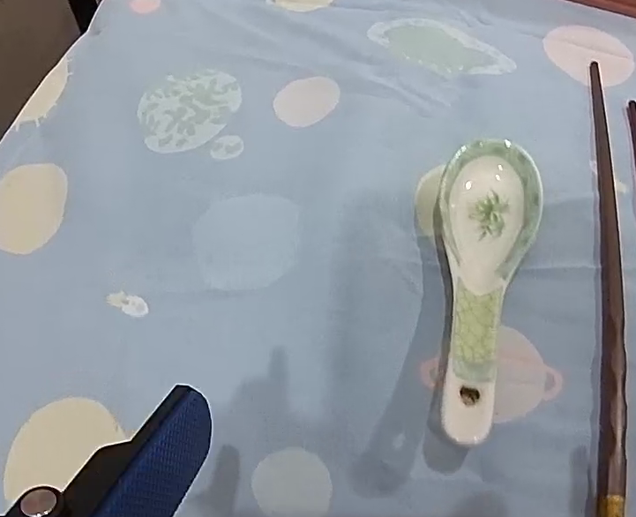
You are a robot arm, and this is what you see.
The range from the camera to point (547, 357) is 6 inches.
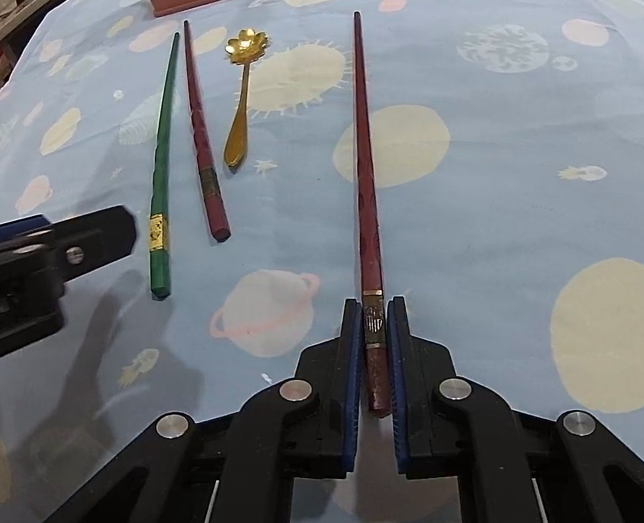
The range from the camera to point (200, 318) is 6 inches.
